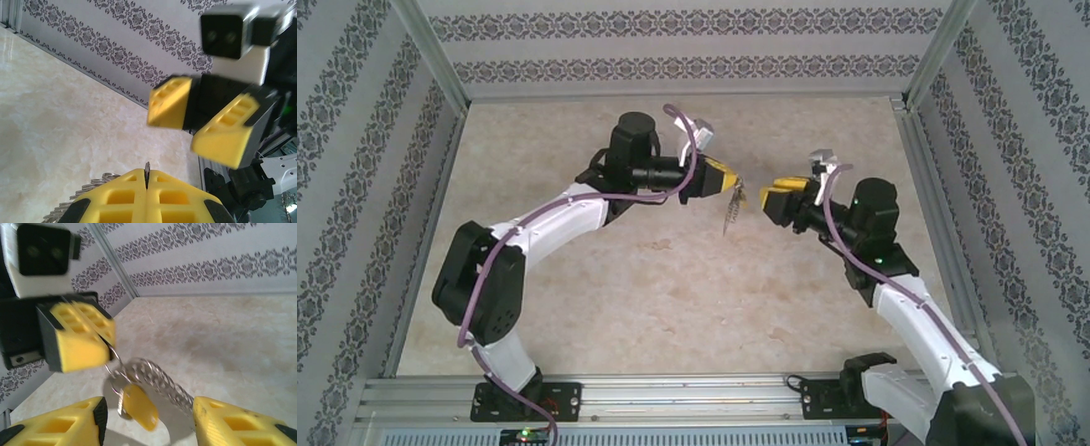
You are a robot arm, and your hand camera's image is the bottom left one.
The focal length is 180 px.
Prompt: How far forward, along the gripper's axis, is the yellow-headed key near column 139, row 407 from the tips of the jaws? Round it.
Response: 3 centimetres.

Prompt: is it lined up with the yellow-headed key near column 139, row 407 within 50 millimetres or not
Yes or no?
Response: Yes

